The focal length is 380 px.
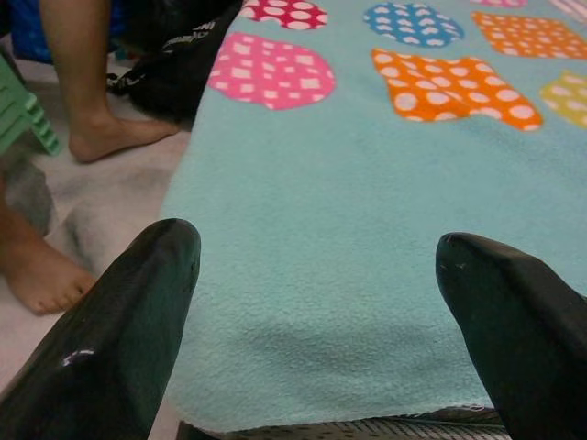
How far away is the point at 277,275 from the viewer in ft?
0.64

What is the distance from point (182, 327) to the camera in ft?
0.30

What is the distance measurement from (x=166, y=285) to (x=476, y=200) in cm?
22.6

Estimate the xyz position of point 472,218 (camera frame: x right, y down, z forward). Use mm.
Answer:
(111, 0, 235)

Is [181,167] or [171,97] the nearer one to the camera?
[181,167]

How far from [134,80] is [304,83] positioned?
31.31 inches

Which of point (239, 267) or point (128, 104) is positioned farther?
point (128, 104)

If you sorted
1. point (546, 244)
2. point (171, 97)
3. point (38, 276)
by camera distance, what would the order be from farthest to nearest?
point (171, 97)
point (38, 276)
point (546, 244)

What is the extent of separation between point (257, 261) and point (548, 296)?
148mm

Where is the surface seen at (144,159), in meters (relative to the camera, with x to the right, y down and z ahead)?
(-0.354, -0.137, 0.863)

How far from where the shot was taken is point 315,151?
268 millimetres

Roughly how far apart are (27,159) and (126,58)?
0.44 metres

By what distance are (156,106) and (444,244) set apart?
95.7 centimetres

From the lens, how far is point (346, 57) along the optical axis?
1.255ft

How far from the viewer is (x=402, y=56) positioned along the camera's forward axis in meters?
0.40

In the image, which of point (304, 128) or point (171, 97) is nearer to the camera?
point (304, 128)

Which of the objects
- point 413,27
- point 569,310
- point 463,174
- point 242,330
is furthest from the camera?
point 413,27

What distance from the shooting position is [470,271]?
0.09 metres

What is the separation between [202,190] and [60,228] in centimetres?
64.7

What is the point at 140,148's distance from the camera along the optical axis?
886 millimetres

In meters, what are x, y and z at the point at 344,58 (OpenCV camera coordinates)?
(0.048, -0.164, 0.380)

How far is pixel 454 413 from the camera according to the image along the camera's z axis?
208 mm

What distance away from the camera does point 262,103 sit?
12.03 inches
